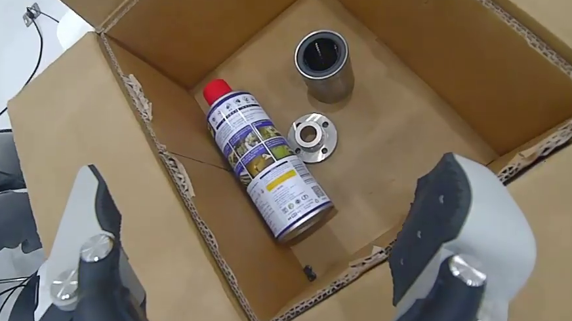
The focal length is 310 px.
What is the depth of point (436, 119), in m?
0.320
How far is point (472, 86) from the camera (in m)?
0.252
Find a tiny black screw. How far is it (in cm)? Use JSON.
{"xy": [307, 270], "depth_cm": 32.5}
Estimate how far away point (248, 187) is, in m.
0.312
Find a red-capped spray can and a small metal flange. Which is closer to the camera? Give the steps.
Red-capped spray can: at (266, 165), depth ≈ 30.4 cm
Small metal flange: at (313, 135), depth ≈ 36.1 cm
Depths: 30.4 < 36.1
Closer to the camera: red-capped spray can
